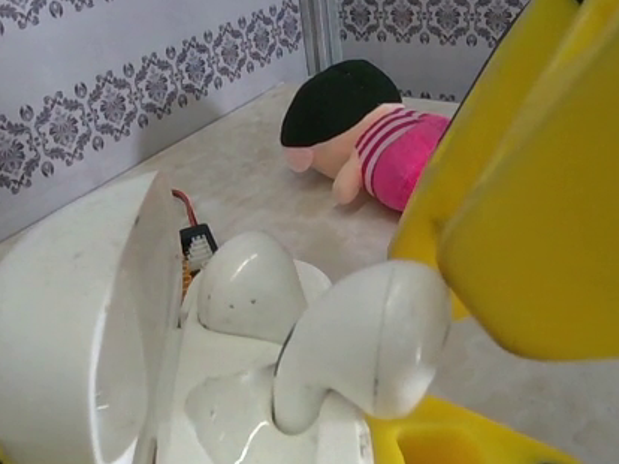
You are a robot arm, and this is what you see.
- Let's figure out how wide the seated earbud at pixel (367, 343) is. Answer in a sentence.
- It measures about 0.7 in.
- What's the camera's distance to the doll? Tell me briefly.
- 18.9 in or so.
